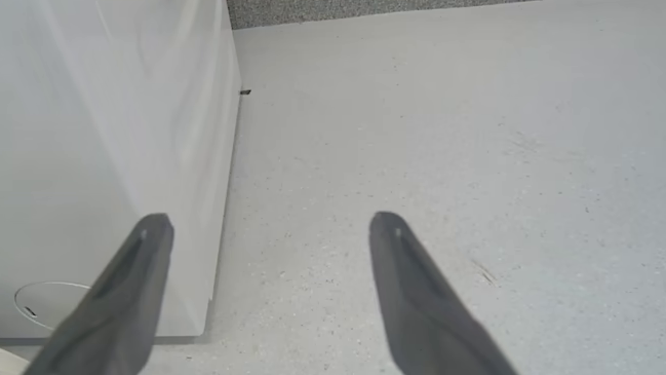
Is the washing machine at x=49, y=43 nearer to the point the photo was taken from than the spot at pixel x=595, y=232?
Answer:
Yep.
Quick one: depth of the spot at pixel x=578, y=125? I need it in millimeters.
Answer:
I'd estimate 737 mm.
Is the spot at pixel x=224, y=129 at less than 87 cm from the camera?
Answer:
Yep.
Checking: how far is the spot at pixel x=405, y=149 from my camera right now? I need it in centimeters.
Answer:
It's 71.3 cm away.
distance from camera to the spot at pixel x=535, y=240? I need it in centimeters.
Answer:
It's 61.3 cm away.
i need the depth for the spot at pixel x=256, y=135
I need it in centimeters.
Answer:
Maybe 73.5 cm.
